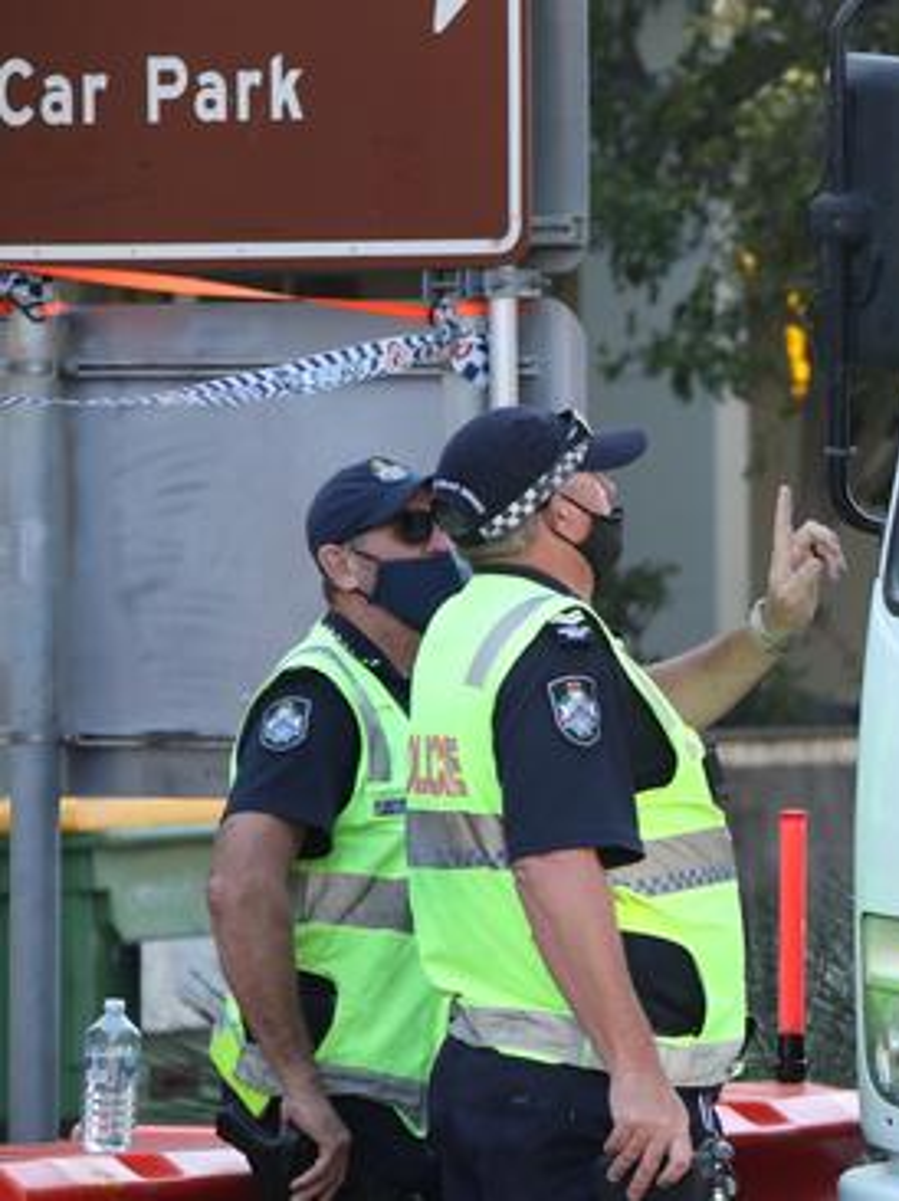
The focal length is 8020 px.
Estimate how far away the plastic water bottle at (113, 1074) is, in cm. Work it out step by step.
Endpoints: (116, 997), (107, 1153)
True size ≈ 26.2 cm
Size in the image = sqrt((116 - 107)^2 + (1153 - 997)^2) = 156 px
Depth = focal length * true size / size in the image = 8020 * 26.2 / 156 = 1346.9 cm
